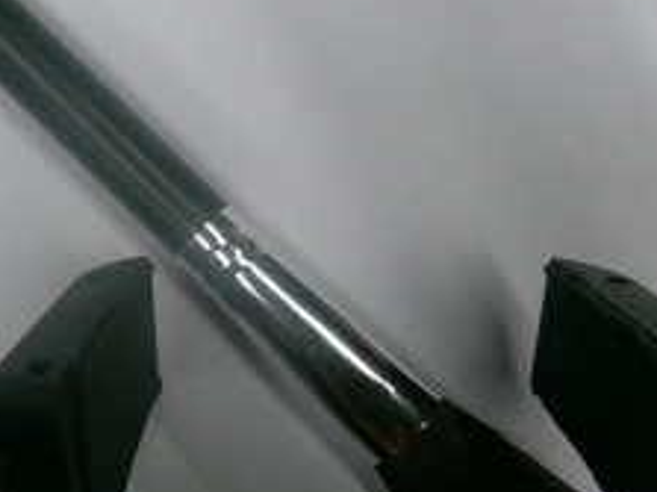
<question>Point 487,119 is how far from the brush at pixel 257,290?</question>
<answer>5cm</answer>
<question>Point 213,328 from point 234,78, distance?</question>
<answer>4cm</answer>
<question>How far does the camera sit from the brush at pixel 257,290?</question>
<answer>10cm</answer>
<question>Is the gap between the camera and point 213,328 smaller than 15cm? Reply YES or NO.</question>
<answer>YES</answer>
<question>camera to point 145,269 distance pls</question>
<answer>10cm</answer>
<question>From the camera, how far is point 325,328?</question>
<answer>10cm</answer>
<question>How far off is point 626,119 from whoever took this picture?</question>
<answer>12cm</answer>
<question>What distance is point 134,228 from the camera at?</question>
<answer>11cm</answer>
